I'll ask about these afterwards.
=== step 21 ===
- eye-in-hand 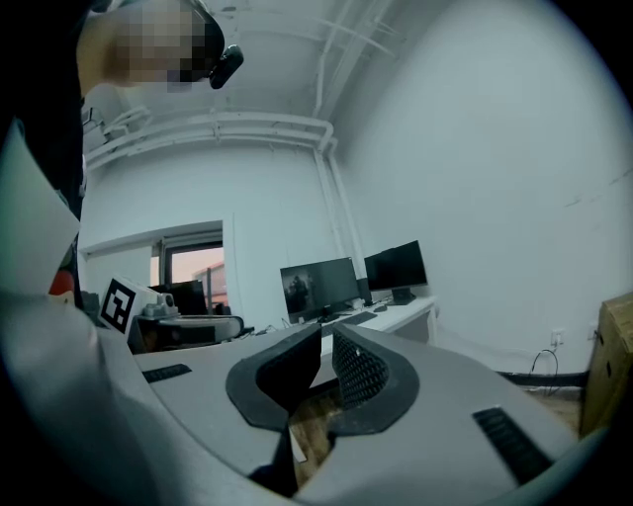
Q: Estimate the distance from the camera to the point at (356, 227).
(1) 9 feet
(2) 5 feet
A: (2)
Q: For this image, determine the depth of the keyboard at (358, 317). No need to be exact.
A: 3 feet
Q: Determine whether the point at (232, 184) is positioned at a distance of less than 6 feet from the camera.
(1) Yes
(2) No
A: (1)
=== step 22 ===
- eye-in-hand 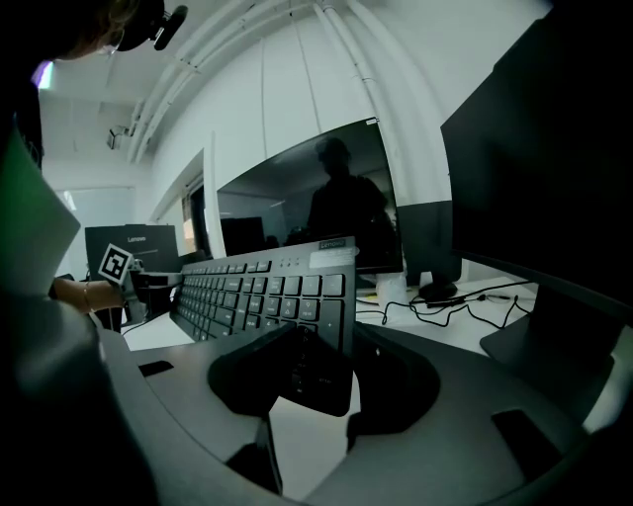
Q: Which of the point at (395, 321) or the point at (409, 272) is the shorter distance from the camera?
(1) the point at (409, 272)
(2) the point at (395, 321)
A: (2)
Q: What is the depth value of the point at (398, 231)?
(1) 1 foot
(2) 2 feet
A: (1)
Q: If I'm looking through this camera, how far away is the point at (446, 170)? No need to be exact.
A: 1 foot
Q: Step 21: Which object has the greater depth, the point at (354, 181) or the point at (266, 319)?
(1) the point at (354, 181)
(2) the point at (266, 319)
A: (1)
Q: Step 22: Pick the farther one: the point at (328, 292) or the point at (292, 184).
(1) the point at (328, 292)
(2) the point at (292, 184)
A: (2)
